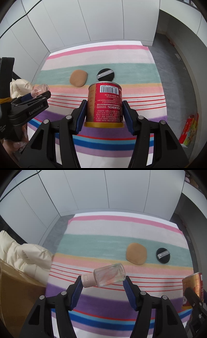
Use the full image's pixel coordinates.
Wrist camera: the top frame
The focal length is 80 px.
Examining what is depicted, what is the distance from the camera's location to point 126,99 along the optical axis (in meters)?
0.217

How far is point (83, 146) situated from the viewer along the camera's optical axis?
0.544 ft

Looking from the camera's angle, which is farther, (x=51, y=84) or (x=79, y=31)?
(x=79, y=31)

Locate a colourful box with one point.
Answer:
(189, 130)

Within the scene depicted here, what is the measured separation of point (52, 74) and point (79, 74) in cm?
16.0

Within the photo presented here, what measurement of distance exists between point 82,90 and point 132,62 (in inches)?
7.97

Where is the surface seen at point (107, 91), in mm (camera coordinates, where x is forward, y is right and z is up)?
(101, 5, -12)

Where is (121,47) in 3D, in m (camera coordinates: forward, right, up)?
(0.325, 0.080, 0.153)

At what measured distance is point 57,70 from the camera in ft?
1.047

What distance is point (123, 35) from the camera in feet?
2.965

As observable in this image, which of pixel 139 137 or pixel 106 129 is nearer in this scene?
pixel 139 137

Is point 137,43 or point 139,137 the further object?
point 137,43

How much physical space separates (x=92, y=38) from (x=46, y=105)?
1.100 meters

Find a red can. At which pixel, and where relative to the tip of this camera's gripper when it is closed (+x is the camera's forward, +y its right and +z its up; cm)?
(104, 103), offset (-3.7, 0.0, 1.1)

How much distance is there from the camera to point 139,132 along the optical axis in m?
0.057

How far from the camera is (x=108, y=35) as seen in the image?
934 mm

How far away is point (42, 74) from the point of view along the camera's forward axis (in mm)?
327

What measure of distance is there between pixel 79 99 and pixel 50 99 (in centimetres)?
12.9

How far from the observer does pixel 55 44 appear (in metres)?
1.095
